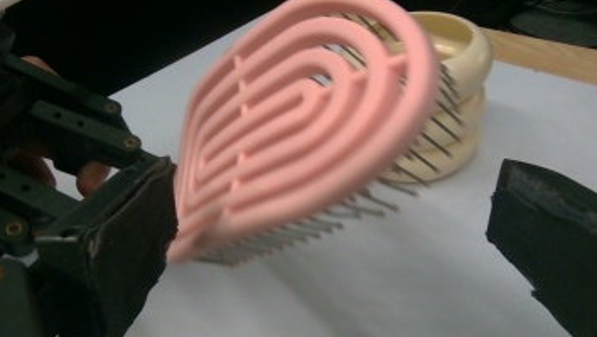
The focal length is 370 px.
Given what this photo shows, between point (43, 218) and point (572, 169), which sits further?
point (572, 169)

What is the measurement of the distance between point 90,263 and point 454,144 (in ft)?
0.799

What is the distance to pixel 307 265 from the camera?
9.83 inches

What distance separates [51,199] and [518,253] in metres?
0.157

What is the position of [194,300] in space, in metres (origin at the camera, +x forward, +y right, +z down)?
(0.247, -0.070, 0.089)

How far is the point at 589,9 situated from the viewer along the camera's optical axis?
1.528 meters

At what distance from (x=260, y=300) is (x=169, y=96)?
0.307 meters

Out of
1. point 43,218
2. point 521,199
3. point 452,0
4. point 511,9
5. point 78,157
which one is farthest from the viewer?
point 511,9

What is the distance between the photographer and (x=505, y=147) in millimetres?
289

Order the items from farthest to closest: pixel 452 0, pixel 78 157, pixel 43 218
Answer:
pixel 452 0 > pixel 78 157 > pixel 43 218

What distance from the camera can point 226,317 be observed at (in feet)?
0.770

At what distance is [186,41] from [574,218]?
115.6 centimetres

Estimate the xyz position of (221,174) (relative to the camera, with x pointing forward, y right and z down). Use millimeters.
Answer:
(128, -27, 2)

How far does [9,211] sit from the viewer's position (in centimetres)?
14.2

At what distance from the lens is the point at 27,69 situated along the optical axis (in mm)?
163

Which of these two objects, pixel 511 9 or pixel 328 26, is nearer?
pixel 328 26

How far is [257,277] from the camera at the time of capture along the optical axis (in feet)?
0.824

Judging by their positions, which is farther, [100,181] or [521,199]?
[100,181]

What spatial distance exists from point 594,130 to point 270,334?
28.5 cm

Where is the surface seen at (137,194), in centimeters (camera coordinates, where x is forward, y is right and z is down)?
(7.3, -3.2, 0.5)

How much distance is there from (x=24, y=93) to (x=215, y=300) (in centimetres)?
16.2

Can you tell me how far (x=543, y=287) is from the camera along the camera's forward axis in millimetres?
77

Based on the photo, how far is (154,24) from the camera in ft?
3.341
